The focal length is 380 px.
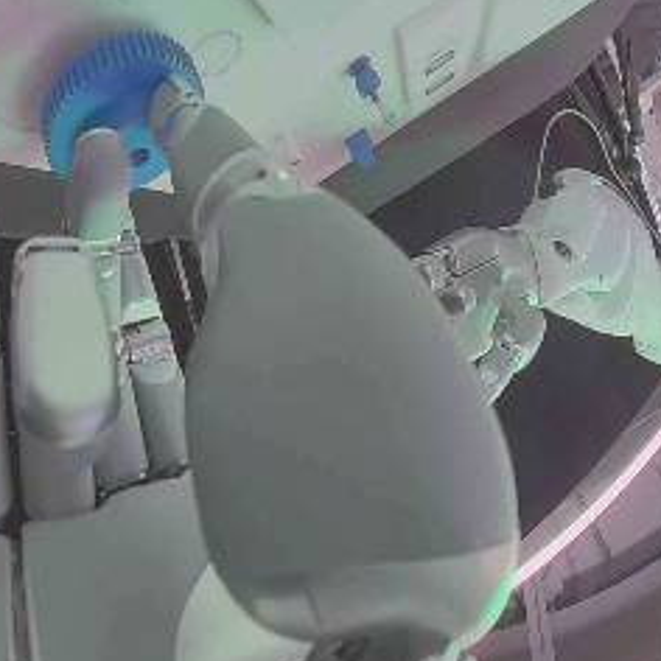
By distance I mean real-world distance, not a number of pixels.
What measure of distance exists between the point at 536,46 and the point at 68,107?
1.327 ft

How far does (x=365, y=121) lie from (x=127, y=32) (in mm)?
220

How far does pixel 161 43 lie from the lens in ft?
0.322

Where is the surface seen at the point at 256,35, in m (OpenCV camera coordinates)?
(-0.026, -0.096, 0.132)

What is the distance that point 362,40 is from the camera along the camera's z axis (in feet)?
0.580

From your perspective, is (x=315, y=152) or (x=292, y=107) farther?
(x=315, y=152)

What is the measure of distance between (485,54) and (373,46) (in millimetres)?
127

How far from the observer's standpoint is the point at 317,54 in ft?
0.554

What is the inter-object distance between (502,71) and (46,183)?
1.324 ft

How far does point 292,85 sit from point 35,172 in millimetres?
138

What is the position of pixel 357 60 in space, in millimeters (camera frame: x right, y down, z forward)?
(21, -119, 192)

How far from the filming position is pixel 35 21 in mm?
68

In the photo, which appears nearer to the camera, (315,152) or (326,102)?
(326,102)

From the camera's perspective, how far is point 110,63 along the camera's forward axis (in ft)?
0.292

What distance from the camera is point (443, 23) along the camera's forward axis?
187mm

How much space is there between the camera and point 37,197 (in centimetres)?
14.6

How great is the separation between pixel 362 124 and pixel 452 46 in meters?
0.093

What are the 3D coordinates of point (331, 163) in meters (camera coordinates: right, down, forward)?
(0.005, -0.123, 0.341)

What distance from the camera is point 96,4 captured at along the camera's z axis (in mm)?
78

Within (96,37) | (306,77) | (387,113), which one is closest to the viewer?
(96,37)

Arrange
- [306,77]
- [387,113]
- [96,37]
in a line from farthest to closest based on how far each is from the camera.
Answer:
[387,113], [306,77], [96,37]

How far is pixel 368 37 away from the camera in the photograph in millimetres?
178
